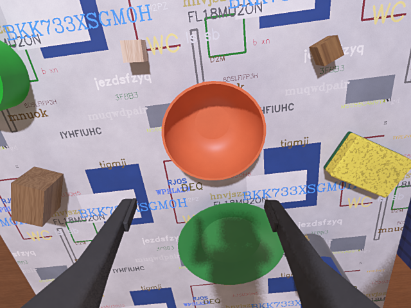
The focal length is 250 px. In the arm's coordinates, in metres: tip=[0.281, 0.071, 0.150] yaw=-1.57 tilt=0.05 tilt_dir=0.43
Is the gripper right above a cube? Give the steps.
Cube: at (327, 50)
Spot straight below the gripper: (202, 103)
Gap right in the picture ≈ 0.146 m
Gap up in the picture ≈ 0.073 m
Picture right, in the arm's axes = (cos(yaw), sin(yaw)) = (cos(-1.57), sin(-1.57)) = (0.001, -1.000)
Picture up, in the arm's axes = (-sin(yaw), cos(yaw)) = (1.000, 0.001)
Move = gap right · picture right + gap up · picture up = 0.146 · (0.001, -1.000) + 0.073 · (1.000, 0.001) = (0.073, -0.146) m
New position = tip + move = (0.281, 0.071) + (0.073, -0.146) = (0.354, -0.075) m
Distance to move = √(0.073² + (-0.146)²) = 0.163 m
Lined up (within 0.02 m)? 0.163 ≥ 0.02, so no
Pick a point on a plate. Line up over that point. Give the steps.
Plate: at (230, 244)
Spot straight below the gripper: (202, 103)
Gap right in the picture ≈ 0.056 m
Gap up in the picture ≈ -0.251 m
Picture right, in the arm's axes = (cos(yaw), sin(yaw)) = (cos(-1.57), sin(-1.57)) = (0.001, -1.000)
Picture up, in the arm's axes = (-sin(yaw), cos(yaw)) = (1.000, 0.001)
Move = gap right · picture right + gap up · picture up = 0.056 · (0.001, -1.000) + (-0.251) · (1.000, 0.001) = (-0.251, -0.056) m
New position = tip + move = (0.281, 0.071) + (-0.251, -0.056) = (0.030, 0.015) m
Distance to move = √((-0.251)² + (-0.056)²) = 0.257 m
Lined up already (within 0.02 m)? 0.257 ≥ 0.02, so no
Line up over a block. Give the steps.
Block: at (134, 51)
Spot straight below the gripper: (202, 103)
Gap right in the picture ≈ -0.084 m
Gap up in the picture ≈ 0.065 m
Picture right, in the arm's axes = (cos(yaw), sin(yaw)) = (cos(-1.57), sin(-1.57)) = (0.001, -1.000)
Picture up, in the arm's axes = (-sin(yaw), cos(yaw)) = (1.000, 0.001)
Move = gap right · picture right + gap up · picture up = -0.084 · (0.001, -1.000) + 0.065 · (1.000, 0.001) = (0.065, 0.084) m
New position = tip + move = (0.281, 0.071) + (0.065, 0.084) = (0.346, 0.155) m
Distance to move = √(0.065² + 0.084²) = 0.106 m
Lined up already (within 0.02 m)? 0.106 ≥ 0.02, so no
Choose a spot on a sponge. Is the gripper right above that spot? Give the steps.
Sponge: at (367, 165)
Spot straight below the gripper: (202, 103)
Gap right in the picture ≈ 0.238 m
Gap up in the picture ≈ -0.076 m
Picture right, in the arm's axes = (cos(yaw), sin(yaw)) = (cos(-1.57), sin(-1.57)) = (0.001, -1.000)
Picture up, in the arm's axes = (-sin(yaw), cos(yaw)) = (1.000, 0.001)
Move = gap right · picture right + gap up · picture up = 0.238 · (0.001, -1.000) + (-0.076) · (1.000, 0.001) = (-0.076, -0.238) m
New position = tip + move = (0.281, 0.071) + (-0.076, -0.238) = (0.205, -0.167) m
Distance to move = √((-0.076)² + (-0.238)²) = 0.250 m
Lined up (within 0.02 m)? 0.250 ≥ 0.02, so no
